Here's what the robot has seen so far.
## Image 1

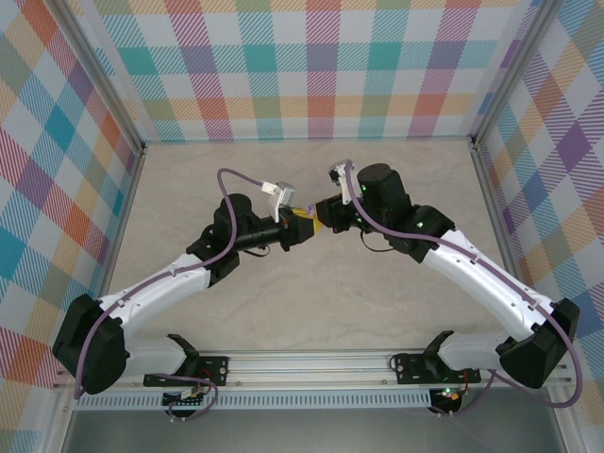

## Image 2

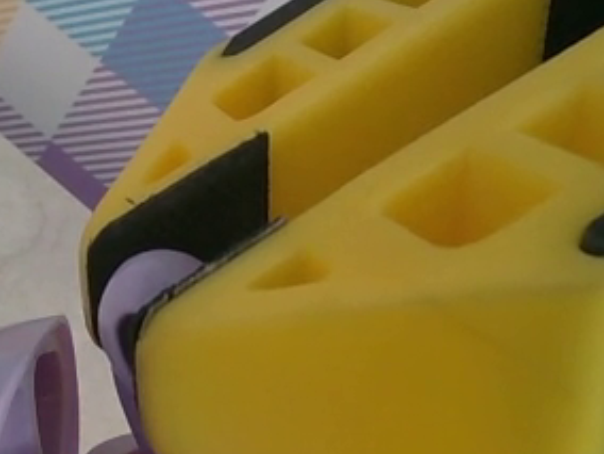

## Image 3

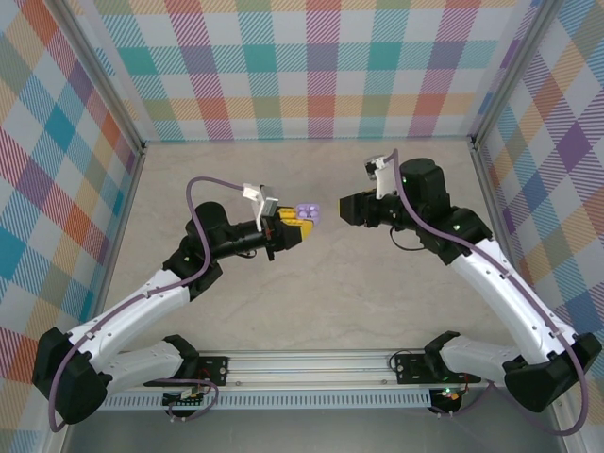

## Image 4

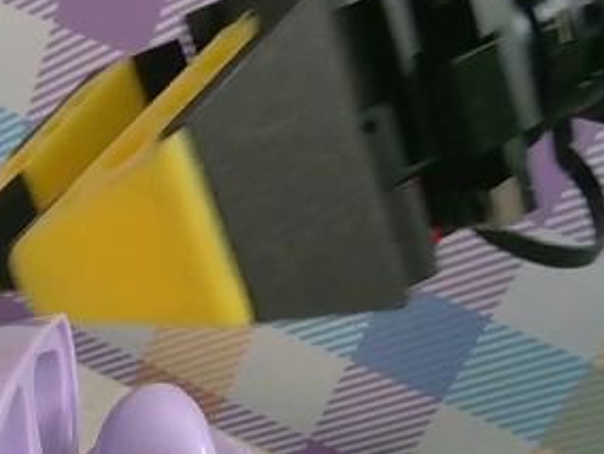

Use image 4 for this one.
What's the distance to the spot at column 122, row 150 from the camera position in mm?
146 mm.
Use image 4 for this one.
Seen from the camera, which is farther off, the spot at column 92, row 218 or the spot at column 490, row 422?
The spot at column 490, row 422.
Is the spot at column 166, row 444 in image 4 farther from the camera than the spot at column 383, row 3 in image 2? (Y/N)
N.
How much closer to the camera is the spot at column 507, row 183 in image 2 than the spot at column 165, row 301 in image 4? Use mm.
67 mm.
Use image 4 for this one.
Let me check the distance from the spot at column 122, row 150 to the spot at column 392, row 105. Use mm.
52 mm.
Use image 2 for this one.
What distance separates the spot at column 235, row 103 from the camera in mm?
98 mm.
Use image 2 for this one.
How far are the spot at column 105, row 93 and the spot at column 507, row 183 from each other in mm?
690 mm.
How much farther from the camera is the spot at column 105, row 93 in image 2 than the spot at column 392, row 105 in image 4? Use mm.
559 mm.
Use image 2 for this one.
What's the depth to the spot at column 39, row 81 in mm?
733 mm.
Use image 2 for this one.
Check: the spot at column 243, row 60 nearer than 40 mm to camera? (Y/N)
N.
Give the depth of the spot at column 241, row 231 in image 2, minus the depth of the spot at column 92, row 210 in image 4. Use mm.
-46 mm.
